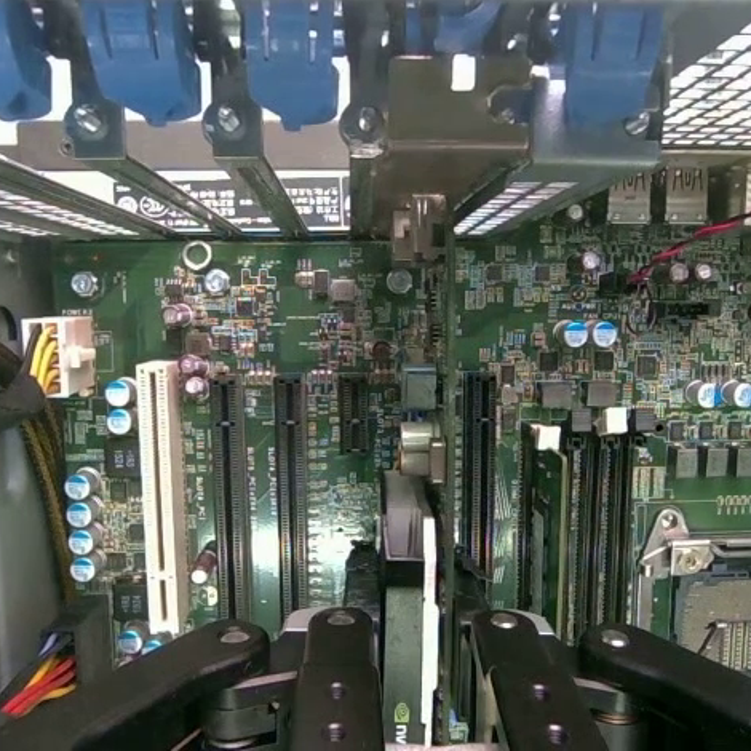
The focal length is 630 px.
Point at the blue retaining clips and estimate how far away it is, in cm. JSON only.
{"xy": [294, 56], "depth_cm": 8.0}
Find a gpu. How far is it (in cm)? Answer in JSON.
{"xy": [409, 609], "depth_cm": 12.5}
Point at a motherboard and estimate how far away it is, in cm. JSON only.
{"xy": [304, 304], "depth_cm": 20.3}
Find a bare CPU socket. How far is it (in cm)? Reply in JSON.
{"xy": [742, 598], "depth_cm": 21.9}
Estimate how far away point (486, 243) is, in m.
0.20
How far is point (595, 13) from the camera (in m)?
0.08
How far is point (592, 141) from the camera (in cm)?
9.4
